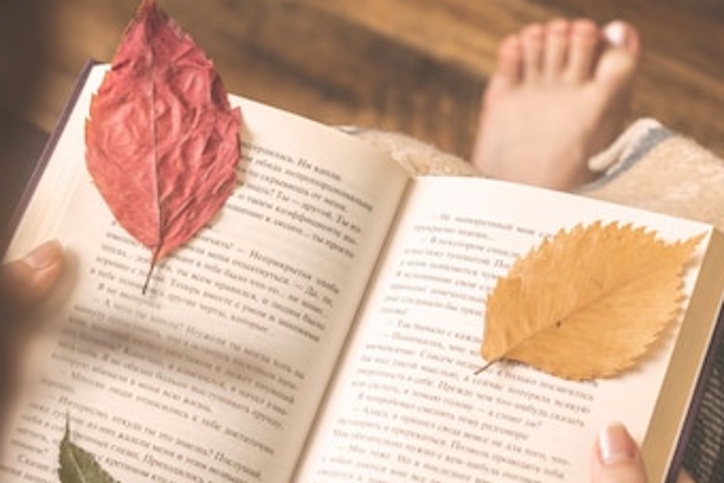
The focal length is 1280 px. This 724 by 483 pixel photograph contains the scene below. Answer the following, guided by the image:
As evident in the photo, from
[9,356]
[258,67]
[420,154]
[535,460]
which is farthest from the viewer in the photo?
[258,67]

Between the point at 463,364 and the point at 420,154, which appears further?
the point at 420,154

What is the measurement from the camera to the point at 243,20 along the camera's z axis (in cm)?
121

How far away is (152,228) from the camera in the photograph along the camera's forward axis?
73 cm

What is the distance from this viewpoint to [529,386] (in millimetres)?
689

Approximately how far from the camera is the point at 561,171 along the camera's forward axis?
1.12 m

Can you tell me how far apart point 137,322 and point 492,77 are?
1.86 ft

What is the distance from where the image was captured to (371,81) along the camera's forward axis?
47.1 inches

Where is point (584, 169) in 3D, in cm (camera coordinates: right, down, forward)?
(19, -6, 112)

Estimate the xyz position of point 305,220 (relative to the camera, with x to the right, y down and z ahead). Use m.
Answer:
(-0.03, -0.01, 0.73)

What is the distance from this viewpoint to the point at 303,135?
748 mm

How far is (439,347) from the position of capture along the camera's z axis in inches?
27.8

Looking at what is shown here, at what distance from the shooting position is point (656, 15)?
1.22 metres

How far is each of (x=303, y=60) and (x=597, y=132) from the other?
278 millimetres

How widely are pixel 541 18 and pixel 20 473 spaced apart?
722 mm

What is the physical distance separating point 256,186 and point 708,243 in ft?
0.83

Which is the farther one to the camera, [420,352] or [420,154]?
[420,154]

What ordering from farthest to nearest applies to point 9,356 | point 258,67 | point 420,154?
point 258,67, point 420,154, point 9,356

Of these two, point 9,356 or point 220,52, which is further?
point 220,52

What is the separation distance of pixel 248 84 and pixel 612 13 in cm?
35

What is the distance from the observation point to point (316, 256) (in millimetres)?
731

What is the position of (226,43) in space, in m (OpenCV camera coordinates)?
(-0.13, -0.18, 1.20)

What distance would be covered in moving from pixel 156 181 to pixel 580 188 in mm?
445
